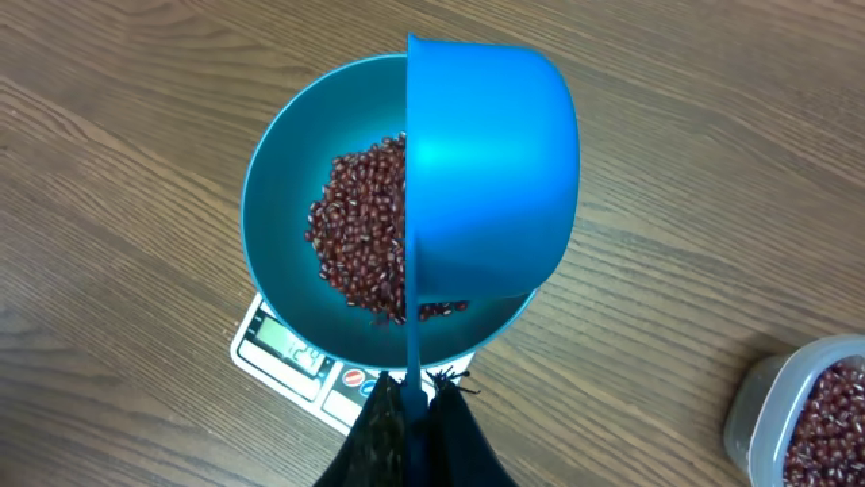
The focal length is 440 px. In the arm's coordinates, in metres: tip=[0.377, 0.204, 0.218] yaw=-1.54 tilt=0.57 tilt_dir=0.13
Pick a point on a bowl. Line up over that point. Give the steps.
Bowl: pixel (346, 110)
Where the gripper would land: (445, 344)
Gap right in the picture ≈ -0.062 m
Gap up in the picture ≈ 0.139 m
Picture right, in the arm's axes = (cos(yaw), sin(yaw)) = (cos(-1.54), sin(-1.54)) = (0.031, -1.000)
Picture up, in the arm's axes = (-sin(yaw), cos(yaw)) = (1.000, 0.031)
Move = gap right * picture right + gap up * picture up = -0.062 * (0.031, -1.000) + 0.139 * (1.000, 0.031) = (0.137, 0.066) m
Target = tip + move = (0.377, 0.204) + (0.137, 0.066) = (0.514, 0.270) m
Distance to move = sqrt(0.137^2 + 0.066^2) = 0.152 m
Lined up before the move (within 0.02 m)? 0.152 >= 0.02, so no
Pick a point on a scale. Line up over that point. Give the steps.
Scale: pixel (329, 386)
Where the gripper would land: (445, 344)
Gap right in the picture ≈ -0.082 m
Gap up in the picture ≈ -0.036 m
Picture right, in the arm's axes = (cos(yaw), sin(yaw)) = (cos(-1.54), sin(-1.54)) = (0.031, -1.000)
Picture up, in the arm's axes = (-sin(yaw), cos(yaw)) = (1.000, 0.031)
Move = gap right * picture right + gap up * picture up = -0.082 * (0.031, -1.000) + (-0.036) * (1.000, 0.031) = (-0.039, 0.081) m
Target = tip + move = (0.377, 0.204) + (-0.039, 0.081) = (0.338, 0.285) m
Distance to move = sqrt((-0.039)^2 + 0.081^2) = 0.090 m
Lined up before the move (within 0.02 m)? 0.090 >= 0.02, so no
